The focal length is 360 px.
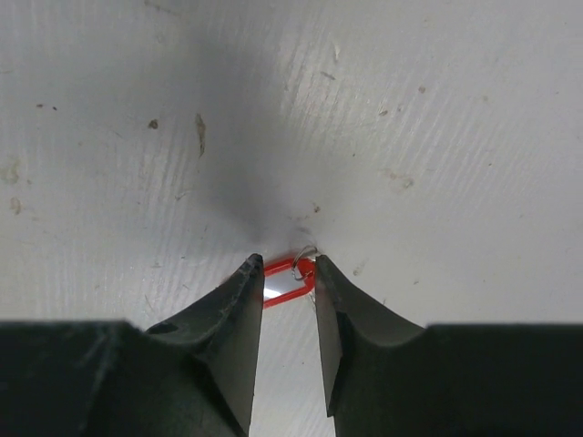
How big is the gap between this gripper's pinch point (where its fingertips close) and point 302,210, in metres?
0.023

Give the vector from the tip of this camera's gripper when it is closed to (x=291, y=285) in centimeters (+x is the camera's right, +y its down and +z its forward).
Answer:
(0.1, 1.3, 2.2)

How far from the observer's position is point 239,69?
4.76 inches

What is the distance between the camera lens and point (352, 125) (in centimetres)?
13.8

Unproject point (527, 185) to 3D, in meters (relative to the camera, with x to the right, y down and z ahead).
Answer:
(0.113, -0.017, 0.169)

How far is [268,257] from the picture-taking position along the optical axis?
0.528 ft

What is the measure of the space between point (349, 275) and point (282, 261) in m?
0.036

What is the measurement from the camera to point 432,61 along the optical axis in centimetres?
13.2

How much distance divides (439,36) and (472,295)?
140 millimetres

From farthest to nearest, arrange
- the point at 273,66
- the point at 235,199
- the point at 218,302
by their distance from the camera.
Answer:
the point at 235,199 → the point at 273,66 → the point at 218,302

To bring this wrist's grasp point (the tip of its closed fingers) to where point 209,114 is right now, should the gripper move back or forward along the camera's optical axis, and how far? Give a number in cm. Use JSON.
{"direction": "back", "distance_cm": 2.3}

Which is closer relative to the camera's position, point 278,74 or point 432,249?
point 278,74

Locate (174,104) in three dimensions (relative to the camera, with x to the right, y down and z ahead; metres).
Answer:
(-0.041, -0.041, 0.123)

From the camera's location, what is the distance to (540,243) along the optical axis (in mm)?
190

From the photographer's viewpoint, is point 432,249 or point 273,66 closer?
point 273,66

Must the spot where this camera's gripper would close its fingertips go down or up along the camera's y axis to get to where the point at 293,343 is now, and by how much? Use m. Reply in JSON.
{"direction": "down", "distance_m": 0.049}

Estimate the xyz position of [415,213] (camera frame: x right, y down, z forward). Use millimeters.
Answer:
(57, -4, 165)

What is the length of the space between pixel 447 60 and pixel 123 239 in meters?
0.145

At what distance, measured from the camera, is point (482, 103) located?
0.144 metres

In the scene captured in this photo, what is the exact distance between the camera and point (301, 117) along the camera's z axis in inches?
5.25

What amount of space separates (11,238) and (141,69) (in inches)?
3.28

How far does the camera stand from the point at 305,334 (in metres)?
0.190

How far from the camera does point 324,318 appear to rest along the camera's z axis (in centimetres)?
10.7

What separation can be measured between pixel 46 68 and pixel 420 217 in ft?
0.510

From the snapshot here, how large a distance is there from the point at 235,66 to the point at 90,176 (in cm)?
6.6

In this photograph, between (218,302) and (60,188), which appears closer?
(218,302)

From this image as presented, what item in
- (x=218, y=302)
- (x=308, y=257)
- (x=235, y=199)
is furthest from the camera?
(x=308, y=257)
